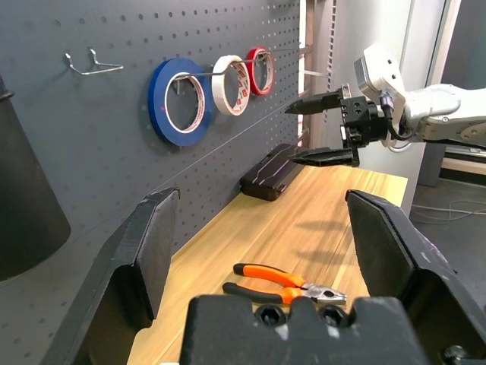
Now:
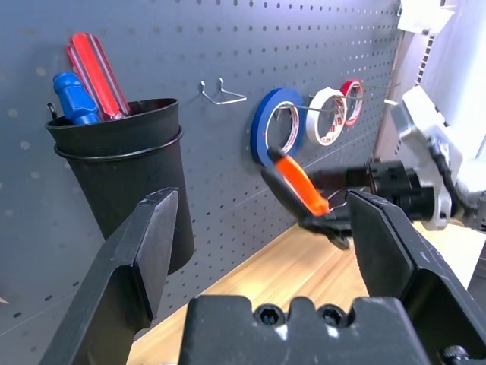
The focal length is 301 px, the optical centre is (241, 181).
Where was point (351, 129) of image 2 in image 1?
[269, 99]
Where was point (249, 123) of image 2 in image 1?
[144, 99]
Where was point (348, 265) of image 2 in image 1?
[284, 231]
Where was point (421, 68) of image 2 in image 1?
[329, 34]
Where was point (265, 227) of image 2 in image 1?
[194, 211]
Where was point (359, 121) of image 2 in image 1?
[275, 90]
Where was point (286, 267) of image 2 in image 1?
[223, 246]
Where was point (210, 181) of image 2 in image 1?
[110, 167]
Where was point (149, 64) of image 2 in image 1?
out of view
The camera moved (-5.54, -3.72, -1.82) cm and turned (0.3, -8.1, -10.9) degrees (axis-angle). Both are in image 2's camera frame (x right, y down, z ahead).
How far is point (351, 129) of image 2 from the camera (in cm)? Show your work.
In image 1: (269, 99)
Lens distortion: small
Corrected for the turn = (269, 99) rotated by (-0.3, 8.1, 10.9) degrees = (328, 110)
Shift in x = 328 - 351 = -23 px
Pixels from centre = 328 - 241 = 87 px
Depth = (focal length * move right - pixels from centre * move ahead) / shift = (301 * (-5.54) - 87 * (-1.82)) / (-23) = (-1667.54 - (-158.34)) / (-23) = -1509.2 / (-23) = 65.6 cm
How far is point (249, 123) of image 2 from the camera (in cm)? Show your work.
In image 1: (144, 99)
Lens distortion: small
Corrected for the turn = (144, 99) rotated by (-0.3, 8.1, 10.9) degrees = (205, 91)
Shift in x = 205 - 249 = -44 px
Pixels from centre = 205 - 241 = -36 px
Depth = (focal length * move right - pixels from centre * move ahead) / shift = (301 * (-5.54) - (-36) * (-1.82)) / (-44) = (-1667.54 - 65.52) / (-44) = -1733.06 / (-44) = 39.4 cm
